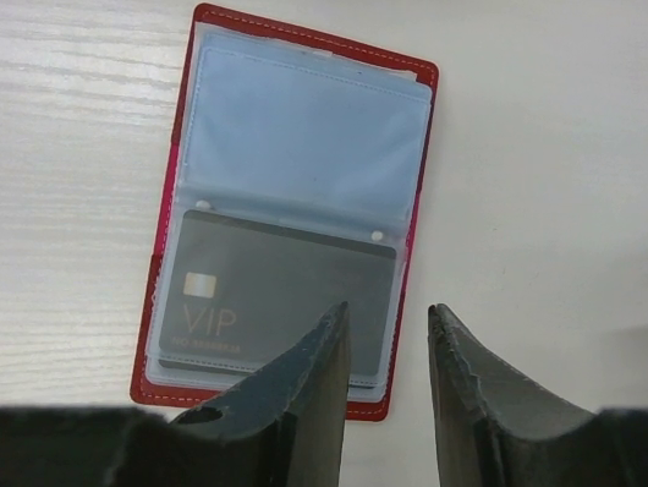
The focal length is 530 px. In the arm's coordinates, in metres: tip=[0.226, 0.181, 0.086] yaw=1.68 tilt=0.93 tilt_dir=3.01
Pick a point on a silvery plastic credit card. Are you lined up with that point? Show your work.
Silvery plastic credit card: at (261, 277)
Spot straight below the gripper: (334, 295)
Error right in the picture ≈ -0.031 m
Error up in the picture ≈ 0.008 m
Picture right, in the arm's axes = (cos(yaw), sin(yaw)) = (cos(1.68), sin(1.68)) = (-0.109, 0.994)
Picture up, in the arm's axes = (-sin(yaw), cos(yaw)) = (-0.994, -0.109)
Move = error right × picture right + error up × picture up = -0.031 × (-0.109, 0.994) + 0.008 × (-0.994, -0.109) = (-0.005, -0.032) m
New position = tip + move = (0.226, 0.181) + (-0.005, -0.032) = (0.221, 0.149) m
Length of the move = √((-0.005)² + (-0.032)²) = 0.032 m
Lined up (within 0.02 m)? 0.032 ≥ 0.02, so no
